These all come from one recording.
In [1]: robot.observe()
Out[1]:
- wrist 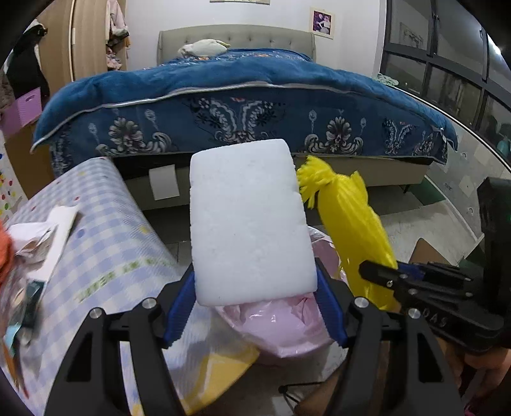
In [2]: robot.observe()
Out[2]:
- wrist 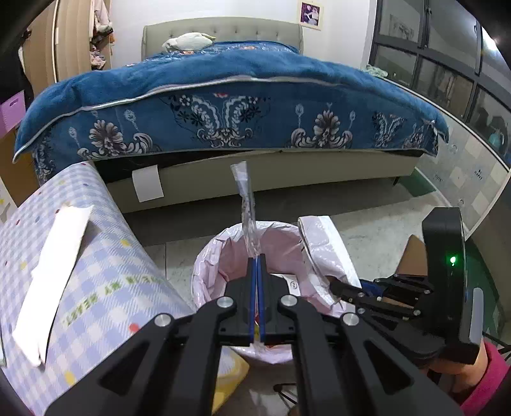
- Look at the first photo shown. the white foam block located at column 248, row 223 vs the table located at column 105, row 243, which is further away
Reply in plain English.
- From the camera's viewpoint, the farther of the white foam block located at column 248, row 223 and the table located at column 105, row 243 is the table.
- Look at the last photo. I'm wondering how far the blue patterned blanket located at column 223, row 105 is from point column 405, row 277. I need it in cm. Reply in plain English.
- The estimated distance from the blue patterned blanket located at column 223, row 105 to point column 405, row 277 is 46.5 centimeters.
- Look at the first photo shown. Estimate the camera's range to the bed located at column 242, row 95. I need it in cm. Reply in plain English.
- From where the picture was taken, the bed located at column 242, row 95 is about 40.2 centimeters away.
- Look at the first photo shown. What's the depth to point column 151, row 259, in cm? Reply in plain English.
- Point column 151, row 259 is at a depth of 18.5 centimeters.
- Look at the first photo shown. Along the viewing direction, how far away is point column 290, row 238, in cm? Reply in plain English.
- Measured from the camera, point column 290, row 238 is 10.5 centimeters away.
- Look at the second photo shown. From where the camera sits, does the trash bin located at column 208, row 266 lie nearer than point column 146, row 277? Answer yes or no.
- no
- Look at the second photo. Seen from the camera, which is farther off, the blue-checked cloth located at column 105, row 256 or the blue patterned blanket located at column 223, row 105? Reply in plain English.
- Of the blue-checked cloth located at column 105, row 256 and the blue patterned blanket located at column 223, row 105, the more distant from the viewpoint is the blue patterned blanket.
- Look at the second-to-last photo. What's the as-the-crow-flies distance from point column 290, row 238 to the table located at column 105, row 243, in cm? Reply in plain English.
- The segment joining point column 290, row 238 and the table located at column 105, row 243 has a length of 19.8 centimeters.
